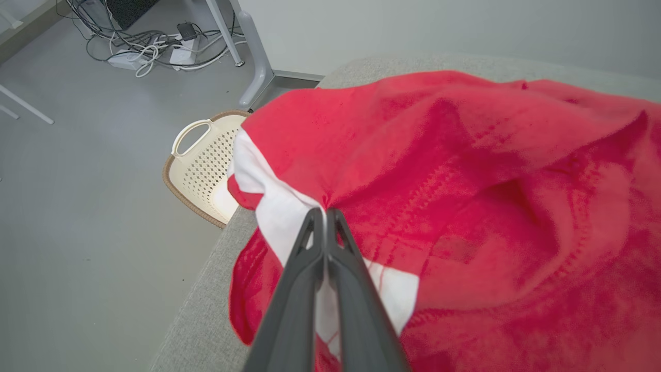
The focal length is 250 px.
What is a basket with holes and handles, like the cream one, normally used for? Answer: Holding laundry or other items
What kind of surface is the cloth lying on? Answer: A grey, fabric-like surface
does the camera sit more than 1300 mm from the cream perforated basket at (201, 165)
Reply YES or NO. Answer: NO
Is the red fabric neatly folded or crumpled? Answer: The red fabric is crumpled.
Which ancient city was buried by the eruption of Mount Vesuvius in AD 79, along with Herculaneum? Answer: Pompeii
